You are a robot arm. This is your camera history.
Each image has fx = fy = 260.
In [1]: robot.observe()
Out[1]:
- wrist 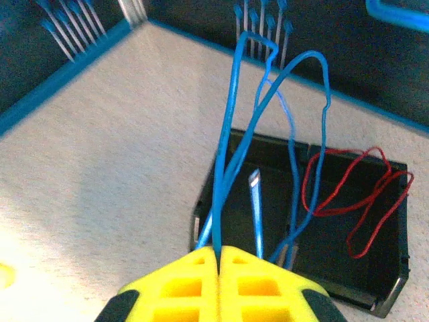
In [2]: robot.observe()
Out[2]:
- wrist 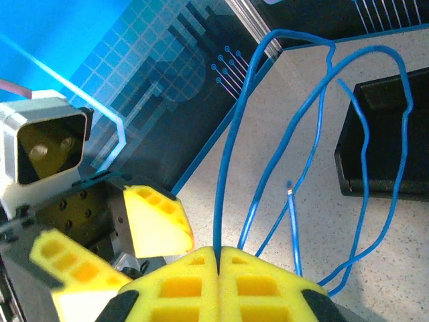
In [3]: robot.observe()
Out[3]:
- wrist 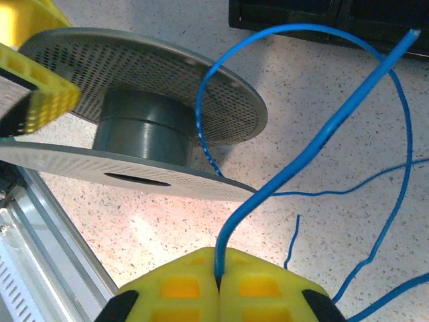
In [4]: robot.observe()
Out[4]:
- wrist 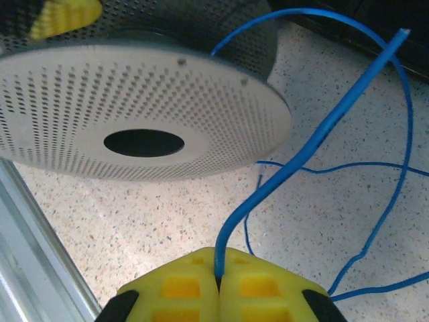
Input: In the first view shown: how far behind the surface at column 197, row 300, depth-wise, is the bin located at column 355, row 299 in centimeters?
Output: About 23.8 cm further away.
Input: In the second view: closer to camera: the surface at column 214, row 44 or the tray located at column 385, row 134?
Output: It looks like the tray located at column 385, row 134 is nearer.
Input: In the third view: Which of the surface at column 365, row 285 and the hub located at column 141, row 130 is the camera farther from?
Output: The surface at column 365, row 285 lies farther out.
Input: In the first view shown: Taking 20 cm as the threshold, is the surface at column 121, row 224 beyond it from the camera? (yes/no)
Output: yes
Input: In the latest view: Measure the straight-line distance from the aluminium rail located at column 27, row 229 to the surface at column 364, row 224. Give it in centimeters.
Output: My estimate is 36.1 cm.
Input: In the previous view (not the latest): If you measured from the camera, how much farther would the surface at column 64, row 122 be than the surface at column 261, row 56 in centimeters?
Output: That's about 7.2 cm.
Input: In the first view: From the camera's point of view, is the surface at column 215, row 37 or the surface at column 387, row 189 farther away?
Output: The surface at column 215, row 37, it's more distant.
